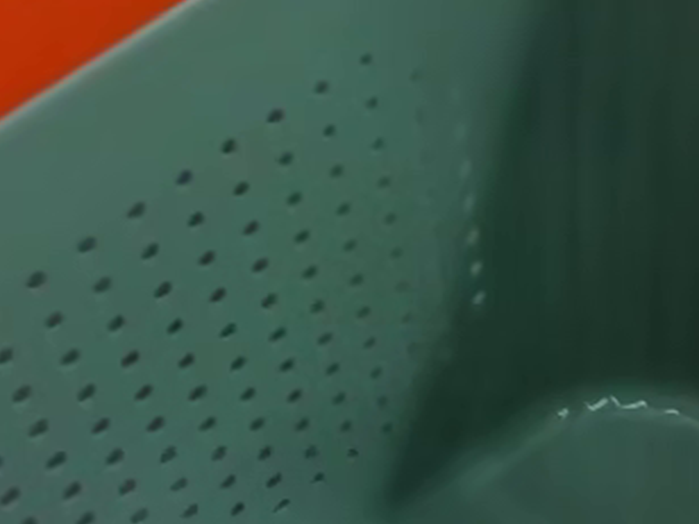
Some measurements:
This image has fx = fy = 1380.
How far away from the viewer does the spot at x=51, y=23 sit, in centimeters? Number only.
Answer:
18.9
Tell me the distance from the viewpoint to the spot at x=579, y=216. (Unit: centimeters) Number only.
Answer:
30.0
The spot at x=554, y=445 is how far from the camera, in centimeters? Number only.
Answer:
33.7
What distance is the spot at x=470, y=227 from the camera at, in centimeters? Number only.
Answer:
28.9
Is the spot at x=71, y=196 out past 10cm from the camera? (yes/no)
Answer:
Yes.
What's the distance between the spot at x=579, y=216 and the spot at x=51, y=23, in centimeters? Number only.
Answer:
14.5
